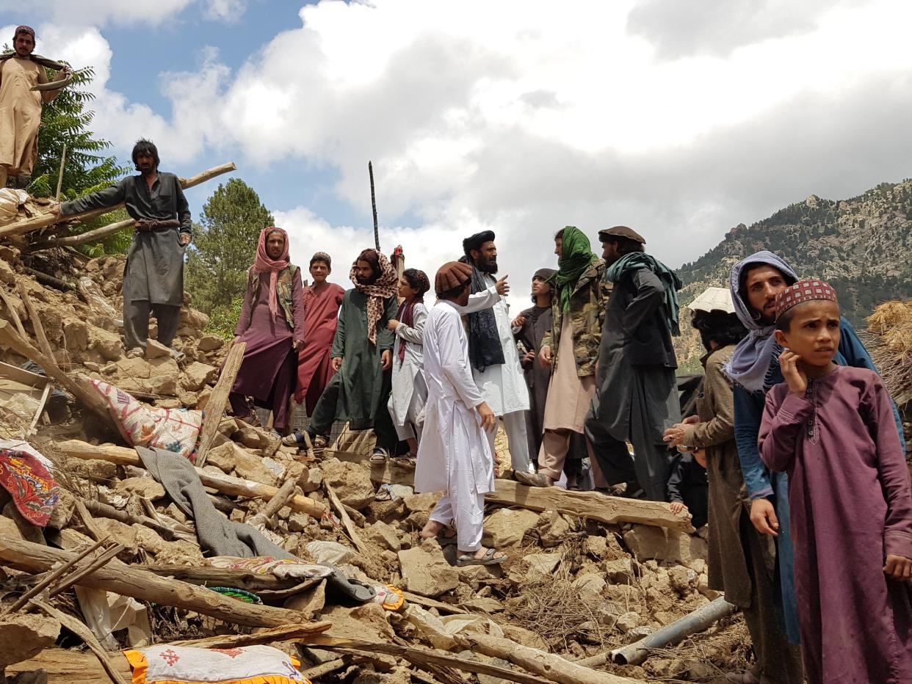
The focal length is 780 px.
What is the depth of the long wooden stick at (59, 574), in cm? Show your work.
Opposite edges: (5, 613), (105, 537)
Real size: about 39.6 cm
Size in the image = sqrt((105 - 5)^2 + (613 - 537)^2) = 126 px
Depth = focal length * real size / size in the image = 780 * 39.6 / 126 = 245.1 cm
